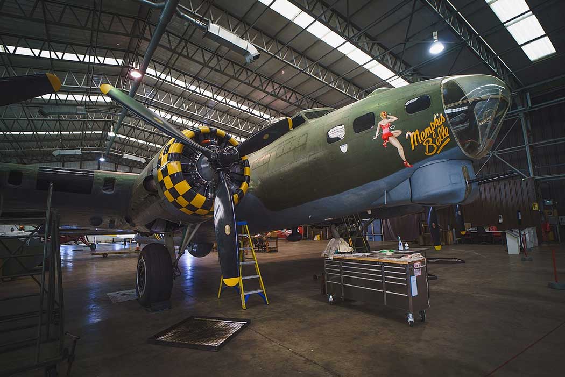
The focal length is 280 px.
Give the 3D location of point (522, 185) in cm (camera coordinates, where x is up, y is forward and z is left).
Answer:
(24, 2069, -1777)

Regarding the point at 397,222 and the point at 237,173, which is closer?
the point at 237,173

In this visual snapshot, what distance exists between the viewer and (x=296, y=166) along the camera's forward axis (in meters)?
6.11

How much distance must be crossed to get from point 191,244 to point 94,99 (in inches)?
768

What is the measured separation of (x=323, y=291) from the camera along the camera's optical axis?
6332 millimetres

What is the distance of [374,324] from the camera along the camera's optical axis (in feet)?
14.3

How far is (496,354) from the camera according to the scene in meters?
3.22

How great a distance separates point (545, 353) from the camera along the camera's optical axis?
127 inches

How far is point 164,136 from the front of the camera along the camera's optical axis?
102 ft

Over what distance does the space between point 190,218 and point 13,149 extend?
131 feet

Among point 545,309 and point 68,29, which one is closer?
point 545,309

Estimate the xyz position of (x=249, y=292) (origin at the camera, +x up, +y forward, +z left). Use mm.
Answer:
(-2052, 5527, 654)

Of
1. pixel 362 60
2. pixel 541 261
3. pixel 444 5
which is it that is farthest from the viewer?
pixel 362 60

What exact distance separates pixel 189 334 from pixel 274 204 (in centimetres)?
342

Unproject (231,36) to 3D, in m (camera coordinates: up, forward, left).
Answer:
(6.11, 11.27, 2.07)

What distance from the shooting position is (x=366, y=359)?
10.5ft

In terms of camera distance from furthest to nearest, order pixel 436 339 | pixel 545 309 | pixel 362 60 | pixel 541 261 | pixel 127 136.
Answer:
pixel 127 136 > pixel 362 60 > pixel 541 261 > pixel 545 309 > pixel 436 339

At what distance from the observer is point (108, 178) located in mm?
6473

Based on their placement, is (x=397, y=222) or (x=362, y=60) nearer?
(x=362, y=60)

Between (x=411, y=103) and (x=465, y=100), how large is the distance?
2.55 feet

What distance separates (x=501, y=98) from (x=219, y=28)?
33.3ft

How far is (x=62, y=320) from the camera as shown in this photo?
3.06 meters

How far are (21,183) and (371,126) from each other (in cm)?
727
